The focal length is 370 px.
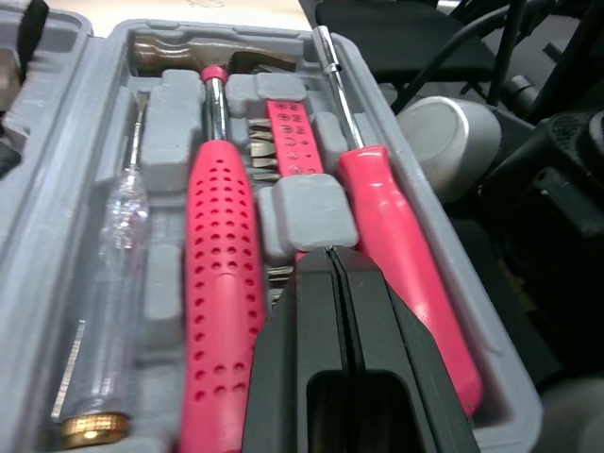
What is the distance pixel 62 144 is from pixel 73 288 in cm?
5.2

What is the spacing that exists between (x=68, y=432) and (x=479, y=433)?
0.088m

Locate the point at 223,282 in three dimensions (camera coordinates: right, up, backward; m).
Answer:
(-0.020, -0.014, -0.094)

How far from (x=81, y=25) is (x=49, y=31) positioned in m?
0.014

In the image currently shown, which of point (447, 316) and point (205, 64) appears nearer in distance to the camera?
point (447, 316)

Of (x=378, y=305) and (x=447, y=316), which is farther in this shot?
(x=447, y=316)

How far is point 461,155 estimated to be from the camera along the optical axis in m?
0.188

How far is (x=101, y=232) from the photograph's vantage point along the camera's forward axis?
0.102 meters

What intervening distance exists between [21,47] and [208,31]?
3.04 inches

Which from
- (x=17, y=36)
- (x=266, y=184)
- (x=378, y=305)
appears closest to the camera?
(x=378, y=305)

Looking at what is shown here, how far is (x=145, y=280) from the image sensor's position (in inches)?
3.81

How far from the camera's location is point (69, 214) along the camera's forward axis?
9.6 cm

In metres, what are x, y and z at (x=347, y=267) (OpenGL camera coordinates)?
(0.009, -0.009, -0.078)

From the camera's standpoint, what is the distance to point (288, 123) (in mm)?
143

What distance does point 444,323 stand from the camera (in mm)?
95

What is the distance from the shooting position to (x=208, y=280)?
0.309 ft

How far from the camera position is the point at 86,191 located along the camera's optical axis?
103 mm

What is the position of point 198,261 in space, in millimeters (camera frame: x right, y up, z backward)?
(-28, -9, -98)

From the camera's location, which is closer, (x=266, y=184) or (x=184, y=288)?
(x=184, y=288)

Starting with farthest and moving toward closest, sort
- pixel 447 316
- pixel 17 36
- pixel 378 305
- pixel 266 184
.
pixel 17 36 → pixel 266 184 → pixel 447 316 → pixel 378 305

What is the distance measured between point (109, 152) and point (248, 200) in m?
0.046

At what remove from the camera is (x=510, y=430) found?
8.3cm

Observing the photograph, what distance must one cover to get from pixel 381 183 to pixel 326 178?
1.9 centimetres
